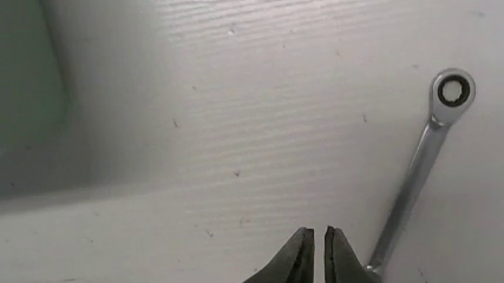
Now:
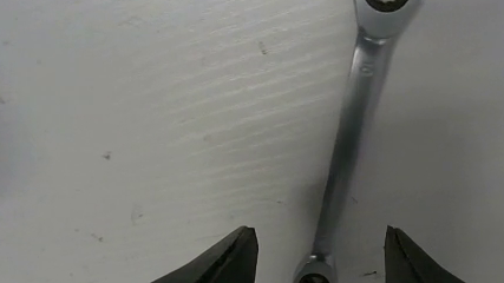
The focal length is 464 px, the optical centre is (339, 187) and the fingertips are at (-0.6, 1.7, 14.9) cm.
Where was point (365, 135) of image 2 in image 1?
[420, 184]
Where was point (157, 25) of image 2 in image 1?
[299, 92]
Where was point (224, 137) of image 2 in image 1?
[324, 172]
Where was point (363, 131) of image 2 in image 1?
[420, 181]
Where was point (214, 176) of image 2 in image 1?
[309, 199]
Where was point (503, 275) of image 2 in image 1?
out of view
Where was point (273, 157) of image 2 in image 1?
[354, 192]
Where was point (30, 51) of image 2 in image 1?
[208, 95]
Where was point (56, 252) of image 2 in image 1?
[174, 241]
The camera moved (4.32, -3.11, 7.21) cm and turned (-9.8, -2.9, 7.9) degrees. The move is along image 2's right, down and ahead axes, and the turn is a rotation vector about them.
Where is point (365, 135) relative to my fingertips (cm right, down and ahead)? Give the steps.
Match in image 1: (420, 184)
Lens distortion: small
Corrected for the turn = (420, 184) rotated by (9.8, 2.9, -7.9) degrees = (439, 90)
Parallax in x = 439 - 365 = 74 px
Pixels from centre = 439 - 339 = 100 px
Depth = (focal length * move right - pixels from centre * move ahead) / parallax = (464 * 4.32 - 100 * 7.21) / 74 = (2004.48 - 721) / 74 = 1283.48 / 74 = 17.3 cm
Right of the camera = (x - centre x) * depth / focal length = (365 - 339) * 17.3 / 464 = 1.0 cm
Down from the camera = (y - centre y) * depth / focal length = (135 - 187) * 17.3 / 464 = -1.9 cm
From the fingertips = (right, down, depth) - fingertips = (1.0, -1.9, 17.3) - (-0.6, 1.7, 14.9) = (1.6, -3.6, 2.4) cm
If I closed now, would that point be between the fingertips? no
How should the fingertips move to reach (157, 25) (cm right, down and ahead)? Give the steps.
Match in image 1: (299, 92)
Lens distortion: small
Corrected for the turn = (299, 92) rotated by (9.8, 2.9, -7.9) degrees = (302, 11)
Parallax in x = 302 - 157 = 145 px
Pixels from centre = 302 - 339 = -37 px
Depth = (focal length * move right - pixels from centre * move ahead) / parallax = (464 * 4.32 - (-37) * 7.21) / 145 = (2004.48 - (-266.77)) / 145 = 2271.25 / 145 = 15.7 cm
Right of the camera = (x - centre x) * depth / focal length = (157 - 339) * 15.7 / 464 = -6.2 cm
Down from the camera = (y - centre y) * depth / focal length = (25 - 187) * 15.7 / 464 = -5.5 cm
From the fingertips = (right, down, depth) - fingertips = (-6.2, -5.5, 15.7) - (-0.6, 1.7, 14.9) = (-5.6, -7.2, 0.8) cm
If I closed now, would that point be between the fingertips? no
